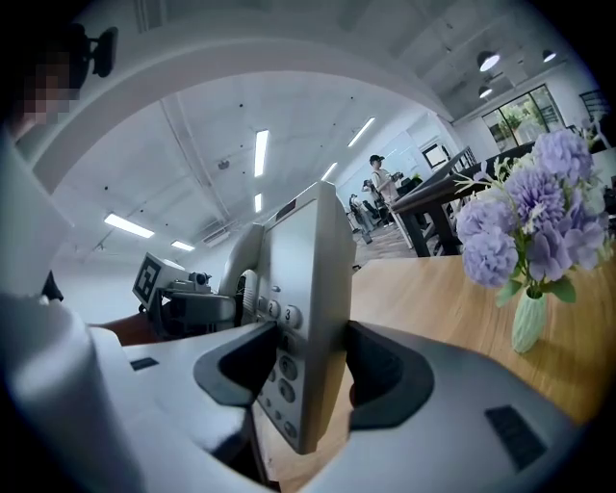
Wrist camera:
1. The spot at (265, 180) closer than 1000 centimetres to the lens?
yes
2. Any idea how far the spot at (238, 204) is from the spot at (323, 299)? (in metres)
Around 5.321 metres, point to point.
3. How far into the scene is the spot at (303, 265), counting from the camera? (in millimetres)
87 millimetres.
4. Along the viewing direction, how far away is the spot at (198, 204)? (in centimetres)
323.5 centimetres from the camera.
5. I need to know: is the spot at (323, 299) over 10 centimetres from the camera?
no
